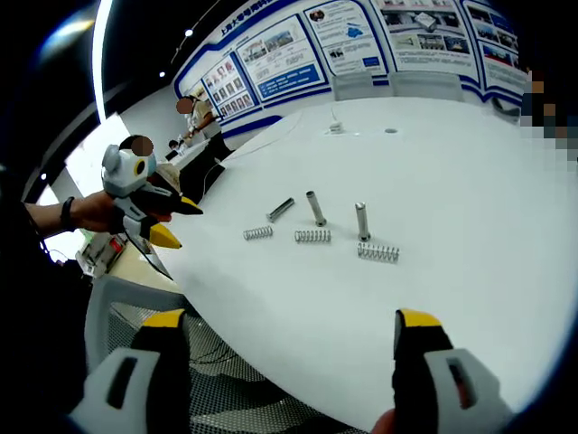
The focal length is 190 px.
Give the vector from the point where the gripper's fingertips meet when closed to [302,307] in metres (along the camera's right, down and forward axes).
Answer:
(0.008, 0.034, 0.077)

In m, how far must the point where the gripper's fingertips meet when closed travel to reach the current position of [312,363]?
0.08

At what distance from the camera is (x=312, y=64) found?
1.68m

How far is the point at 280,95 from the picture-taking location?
2266 millimetres

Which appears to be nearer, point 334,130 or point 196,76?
point 334,130

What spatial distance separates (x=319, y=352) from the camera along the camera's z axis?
159mm

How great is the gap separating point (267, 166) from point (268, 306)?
41.6cm

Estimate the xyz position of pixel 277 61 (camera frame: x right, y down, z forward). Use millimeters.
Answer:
(-198, -2144, 1815)

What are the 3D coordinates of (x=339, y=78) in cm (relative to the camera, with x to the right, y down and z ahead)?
(50.1, -157.2, 156.4)

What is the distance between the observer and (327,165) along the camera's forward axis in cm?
41.7

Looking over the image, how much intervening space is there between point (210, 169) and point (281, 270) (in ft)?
1.81

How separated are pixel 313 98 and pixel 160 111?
367.7 cm

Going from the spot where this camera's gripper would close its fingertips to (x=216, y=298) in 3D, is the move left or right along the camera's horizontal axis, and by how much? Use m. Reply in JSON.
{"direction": "left", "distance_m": 0.119}

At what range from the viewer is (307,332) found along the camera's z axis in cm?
17.9

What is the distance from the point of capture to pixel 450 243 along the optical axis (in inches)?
6.98

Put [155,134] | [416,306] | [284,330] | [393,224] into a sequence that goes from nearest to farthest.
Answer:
[416,306]
[284,330]
[393,224]
[155,134]

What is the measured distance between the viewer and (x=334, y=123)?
510 millimetres

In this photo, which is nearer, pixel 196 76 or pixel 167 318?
pixel 167 318

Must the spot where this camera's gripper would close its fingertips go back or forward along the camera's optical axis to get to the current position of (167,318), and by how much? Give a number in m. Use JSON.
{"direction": "back", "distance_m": 0.046}

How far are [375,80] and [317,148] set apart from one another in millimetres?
1869

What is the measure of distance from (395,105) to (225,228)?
84.1cm

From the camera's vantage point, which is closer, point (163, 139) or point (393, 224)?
point (393, 224)

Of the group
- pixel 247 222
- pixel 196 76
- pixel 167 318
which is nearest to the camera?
pixel 167 318

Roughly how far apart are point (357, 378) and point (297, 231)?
0.690ft

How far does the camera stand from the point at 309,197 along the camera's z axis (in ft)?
0.83

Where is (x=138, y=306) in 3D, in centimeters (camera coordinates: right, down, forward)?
(-24.6, 13.2, 20.7)

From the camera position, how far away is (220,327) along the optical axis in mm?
216
